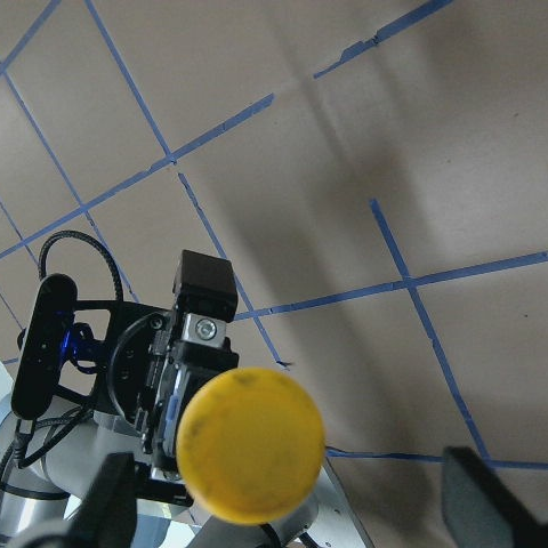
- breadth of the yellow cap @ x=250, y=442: 4 cm
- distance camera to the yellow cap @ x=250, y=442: 16 cm
